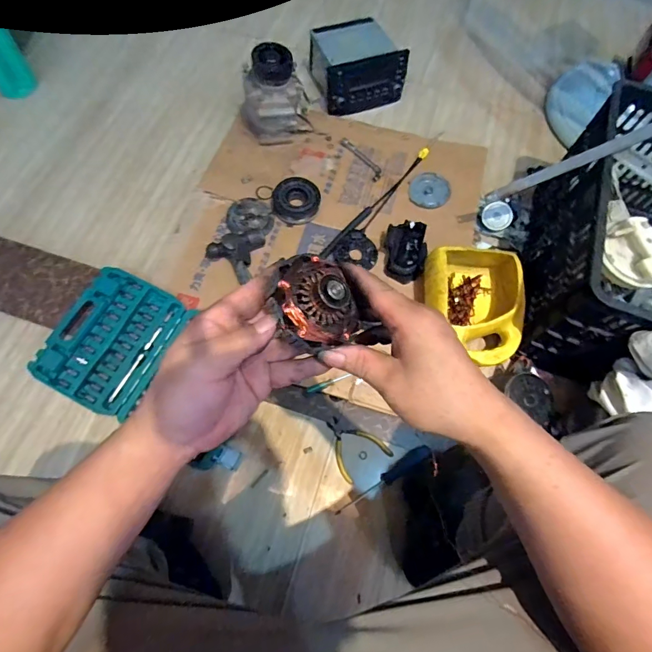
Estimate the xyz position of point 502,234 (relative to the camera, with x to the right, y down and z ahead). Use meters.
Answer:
(0.412, -0.214, 0.960)

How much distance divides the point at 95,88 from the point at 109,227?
457 mm

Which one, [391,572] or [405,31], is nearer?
[391,572]

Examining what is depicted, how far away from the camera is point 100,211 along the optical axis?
943 mm

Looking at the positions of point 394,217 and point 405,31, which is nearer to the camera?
point 394,217

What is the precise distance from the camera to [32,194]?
96.3cm

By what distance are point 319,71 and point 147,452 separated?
43.53 inches

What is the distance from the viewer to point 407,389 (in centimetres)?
27.2

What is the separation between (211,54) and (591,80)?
3.461 ft

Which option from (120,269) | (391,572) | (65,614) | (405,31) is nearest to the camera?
(65,614)

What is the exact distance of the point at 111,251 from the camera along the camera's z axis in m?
0.898

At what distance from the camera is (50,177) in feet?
3.230

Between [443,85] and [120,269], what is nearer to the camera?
[120,269]

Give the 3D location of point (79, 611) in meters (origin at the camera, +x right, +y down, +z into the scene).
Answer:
(-0.157, 0.182, 0.262)

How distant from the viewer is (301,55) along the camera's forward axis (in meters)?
1.208

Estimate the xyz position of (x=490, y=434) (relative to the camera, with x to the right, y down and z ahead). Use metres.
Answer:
(0.104, 0.069, 0.261)

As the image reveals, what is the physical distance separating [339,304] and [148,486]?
178 mm

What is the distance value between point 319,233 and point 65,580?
2.541 ft

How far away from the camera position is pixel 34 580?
23.2cm

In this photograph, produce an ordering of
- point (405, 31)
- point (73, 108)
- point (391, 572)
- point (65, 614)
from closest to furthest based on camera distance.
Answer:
point (65, 614)
point (391, 572)
point (73, 108)
point (405, 31)

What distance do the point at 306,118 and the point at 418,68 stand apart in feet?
1.349

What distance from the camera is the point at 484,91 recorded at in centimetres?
115.4

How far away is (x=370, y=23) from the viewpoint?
1.037 m
